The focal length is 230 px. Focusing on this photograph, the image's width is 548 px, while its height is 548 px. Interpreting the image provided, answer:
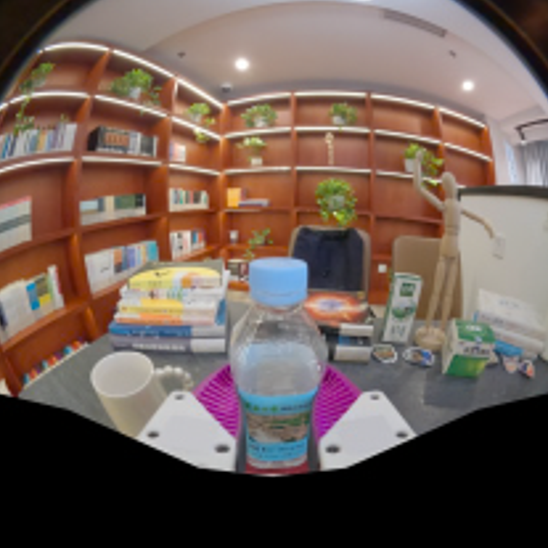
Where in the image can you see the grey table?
[70, 395]

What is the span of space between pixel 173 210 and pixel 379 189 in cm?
200.7

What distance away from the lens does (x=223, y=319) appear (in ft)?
1.39

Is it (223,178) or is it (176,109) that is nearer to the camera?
(176,109)

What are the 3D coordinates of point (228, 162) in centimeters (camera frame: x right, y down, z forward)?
(-51.5, -126.4, 239.0)

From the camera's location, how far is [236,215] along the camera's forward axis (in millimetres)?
2612

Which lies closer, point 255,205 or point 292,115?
point 292,115

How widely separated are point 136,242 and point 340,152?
2.08 metres

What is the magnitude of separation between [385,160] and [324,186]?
2.409ft

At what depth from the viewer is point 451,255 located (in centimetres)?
31.0

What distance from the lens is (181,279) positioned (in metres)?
0.42

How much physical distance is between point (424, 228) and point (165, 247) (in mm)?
2500

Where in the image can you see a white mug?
(128, 390)

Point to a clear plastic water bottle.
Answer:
(276, 369)

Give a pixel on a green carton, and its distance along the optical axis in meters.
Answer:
[401,308], 0.366 meters

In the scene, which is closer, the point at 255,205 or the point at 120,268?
the point at 120,268

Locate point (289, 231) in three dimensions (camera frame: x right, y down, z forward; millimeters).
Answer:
(173, -461, 2491)

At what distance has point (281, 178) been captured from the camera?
2.34m

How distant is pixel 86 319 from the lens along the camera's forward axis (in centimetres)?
106.1

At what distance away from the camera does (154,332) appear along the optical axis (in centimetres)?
36.8

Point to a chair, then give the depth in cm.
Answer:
(329, 255), 97.8 cm

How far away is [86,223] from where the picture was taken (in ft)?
3.45
